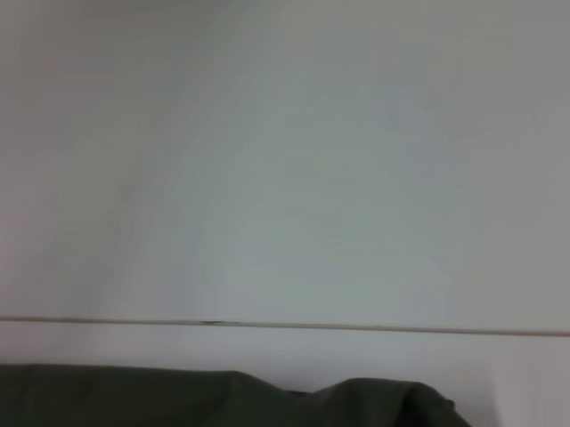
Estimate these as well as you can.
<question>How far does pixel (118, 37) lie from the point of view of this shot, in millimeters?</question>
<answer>786</answer>
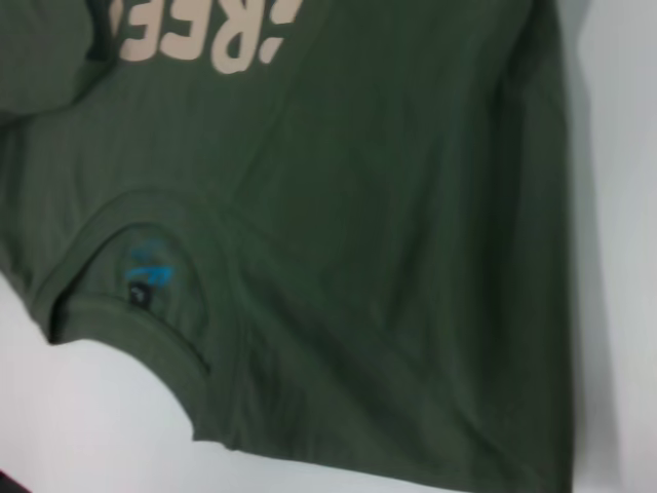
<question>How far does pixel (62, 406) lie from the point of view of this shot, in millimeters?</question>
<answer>399</answer>
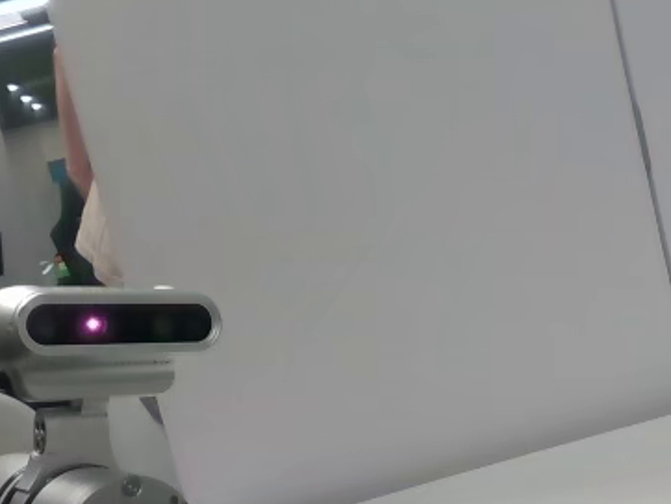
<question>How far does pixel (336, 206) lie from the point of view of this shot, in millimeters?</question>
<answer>839</answer>
